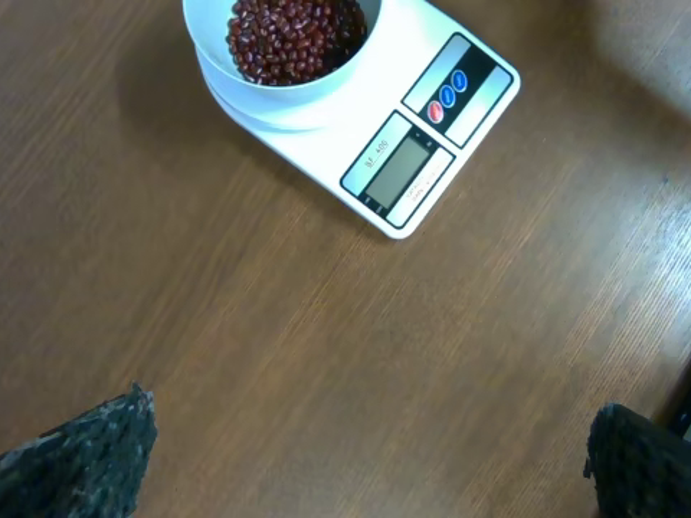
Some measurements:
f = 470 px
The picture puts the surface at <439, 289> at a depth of 0.336 m.
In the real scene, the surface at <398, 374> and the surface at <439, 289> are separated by 0.068 m, point to point.
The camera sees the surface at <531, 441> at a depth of 0.320 m.
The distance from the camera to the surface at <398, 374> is 0.333 m.
